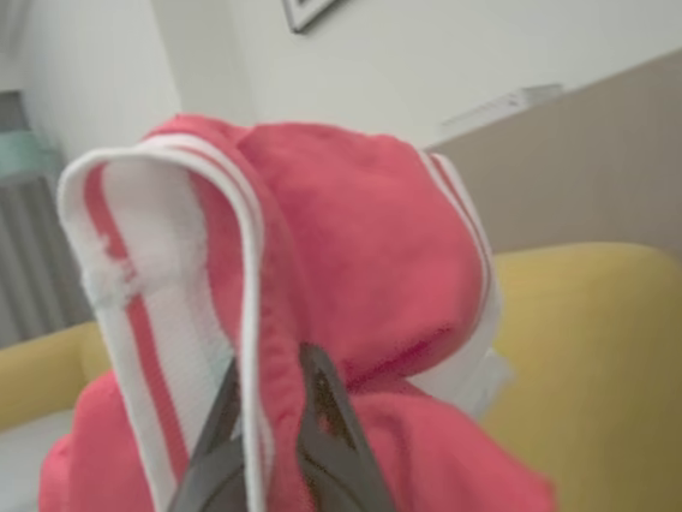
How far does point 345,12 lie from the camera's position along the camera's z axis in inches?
62.96

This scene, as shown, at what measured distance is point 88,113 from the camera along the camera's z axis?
2.50 m

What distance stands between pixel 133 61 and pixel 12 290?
1794 millimetres

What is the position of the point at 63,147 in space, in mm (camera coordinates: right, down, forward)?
(-1407, -554, 2906)

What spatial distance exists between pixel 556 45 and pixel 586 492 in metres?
0.86

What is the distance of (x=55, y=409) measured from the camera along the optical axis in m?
2.36

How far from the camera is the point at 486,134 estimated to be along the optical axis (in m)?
1.04

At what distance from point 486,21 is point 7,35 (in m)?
2.81

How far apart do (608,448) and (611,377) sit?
8.0 cm

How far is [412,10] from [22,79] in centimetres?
264.6

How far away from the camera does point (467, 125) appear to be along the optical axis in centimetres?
113.6

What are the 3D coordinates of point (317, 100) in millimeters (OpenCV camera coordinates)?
(-71, -447, 1756)

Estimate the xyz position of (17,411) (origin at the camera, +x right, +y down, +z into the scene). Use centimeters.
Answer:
(-136.2, 65.2, 229.1)

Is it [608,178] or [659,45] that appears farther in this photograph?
[659,45]

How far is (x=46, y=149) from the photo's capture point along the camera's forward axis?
285.9 centimetres

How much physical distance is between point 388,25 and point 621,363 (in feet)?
3.54

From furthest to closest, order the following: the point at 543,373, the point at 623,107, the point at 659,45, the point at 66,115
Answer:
the point at 66,115, the point at 659,45, the point at 623,107, the point at 543,373

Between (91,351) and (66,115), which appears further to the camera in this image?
(66,115)

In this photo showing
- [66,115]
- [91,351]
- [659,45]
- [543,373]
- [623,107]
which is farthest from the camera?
[66,115]

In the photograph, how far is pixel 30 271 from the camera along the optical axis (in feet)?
10.48

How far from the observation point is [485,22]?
1.30m

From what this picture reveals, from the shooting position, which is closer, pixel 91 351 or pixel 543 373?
pixel 543 373

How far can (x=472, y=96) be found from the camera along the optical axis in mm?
1362
